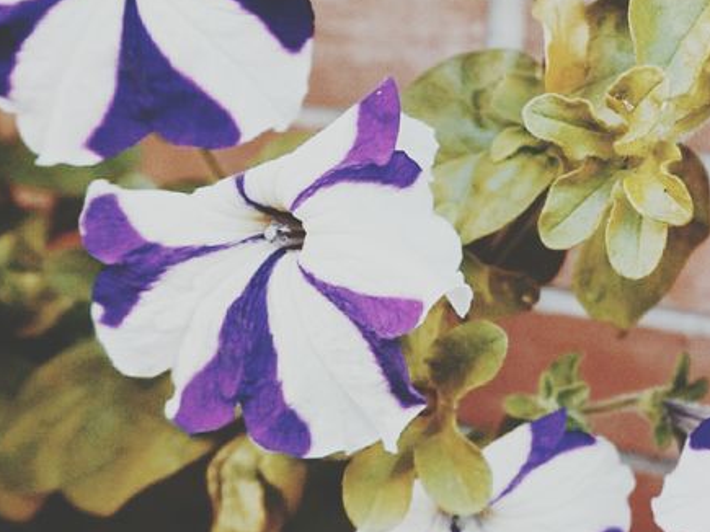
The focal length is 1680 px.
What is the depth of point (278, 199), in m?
0.359
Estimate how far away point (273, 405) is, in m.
0.347
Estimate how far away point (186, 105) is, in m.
0.382
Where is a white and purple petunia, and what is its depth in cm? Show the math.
Location: (283, 284)
Endpoints: (106, 348), (444, 222)
Size in the image = √((444 - 106)² + (348 - 222)²) = 361 px
Real size ≈ 7.5 cm
Distance from the camera = focal length × real size / size in the image = 1680 × 7.5 / 361 = 34.9 cm
